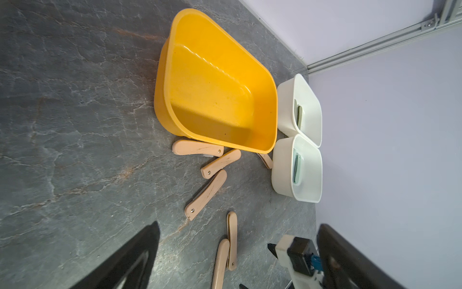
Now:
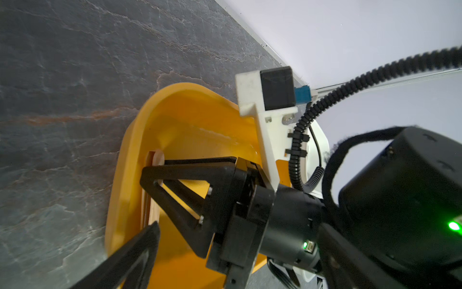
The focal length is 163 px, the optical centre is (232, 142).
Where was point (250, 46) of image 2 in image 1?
[244, 14]
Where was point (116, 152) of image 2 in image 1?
[157, 61]
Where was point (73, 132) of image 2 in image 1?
[135, 42]
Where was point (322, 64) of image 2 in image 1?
[311, 35]
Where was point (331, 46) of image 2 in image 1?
[315, 16]
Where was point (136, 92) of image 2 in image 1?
[166, 29]
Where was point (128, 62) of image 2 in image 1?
[161, 10]
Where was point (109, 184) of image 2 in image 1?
[153, 78]
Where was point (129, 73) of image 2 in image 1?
[162, 16]
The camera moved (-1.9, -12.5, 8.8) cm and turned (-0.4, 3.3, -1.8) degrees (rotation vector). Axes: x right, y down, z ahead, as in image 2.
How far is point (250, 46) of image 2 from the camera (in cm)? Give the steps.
In image 1: (244, 14)
Lens distortion: small, but non-square pixels can throw off triangulation
Depth ≈ 31.4 cm
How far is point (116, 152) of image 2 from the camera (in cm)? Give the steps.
In image 1: (157, 61)
Lens distortion: small, but non-square pixels can throw off triangulation
Depth ≈ 14.3 cm
